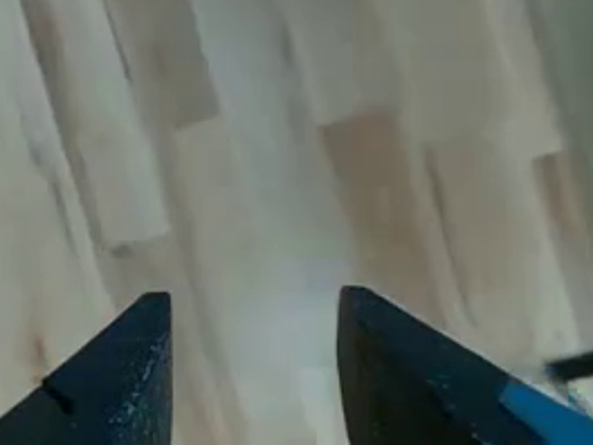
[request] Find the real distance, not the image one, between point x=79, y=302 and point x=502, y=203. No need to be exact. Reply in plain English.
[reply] That's roughly 9 inches.
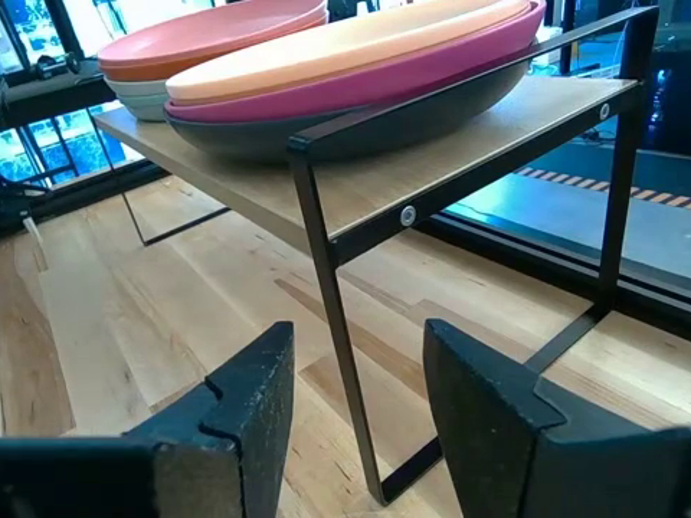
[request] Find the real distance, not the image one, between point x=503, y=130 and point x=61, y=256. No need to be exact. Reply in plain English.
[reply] That's roughly 20 inches.
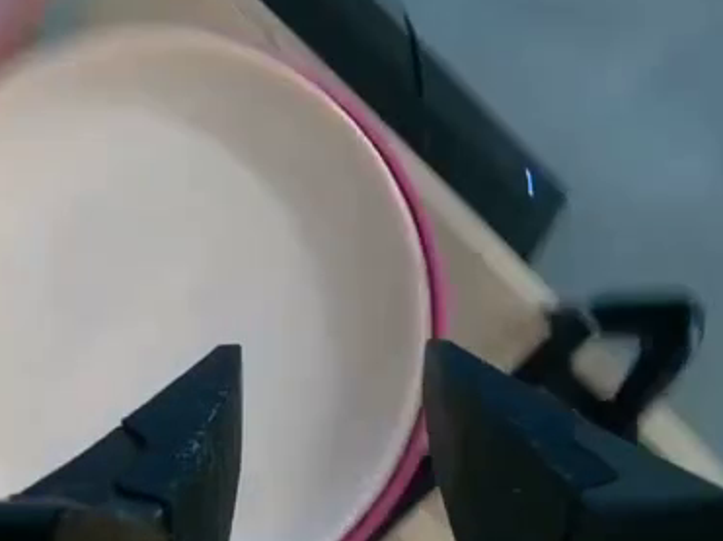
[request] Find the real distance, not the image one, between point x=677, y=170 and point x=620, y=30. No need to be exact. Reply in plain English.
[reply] That's roughly 12 inches.
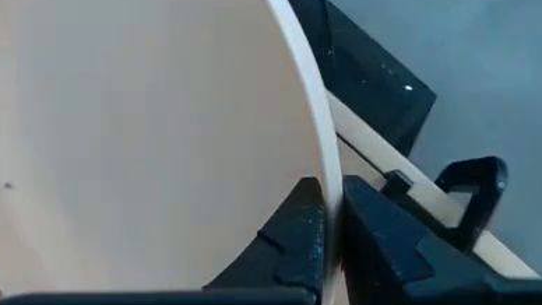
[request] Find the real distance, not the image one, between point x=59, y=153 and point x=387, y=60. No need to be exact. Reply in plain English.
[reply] That's roughly 27 inches.
